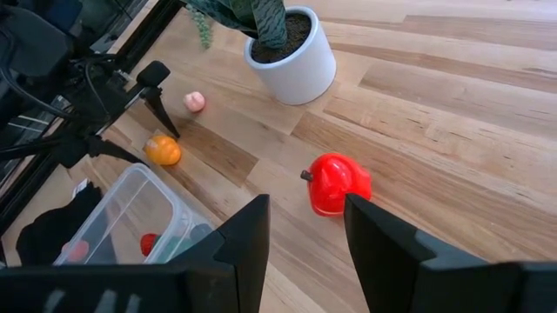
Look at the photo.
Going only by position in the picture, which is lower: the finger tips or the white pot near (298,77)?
The finger tips.
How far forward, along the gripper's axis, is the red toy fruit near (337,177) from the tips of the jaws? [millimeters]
129
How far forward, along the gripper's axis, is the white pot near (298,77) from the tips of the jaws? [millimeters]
239
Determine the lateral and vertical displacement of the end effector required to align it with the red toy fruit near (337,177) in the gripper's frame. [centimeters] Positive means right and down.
3.6, 4.7
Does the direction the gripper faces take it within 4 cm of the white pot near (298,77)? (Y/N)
Y.
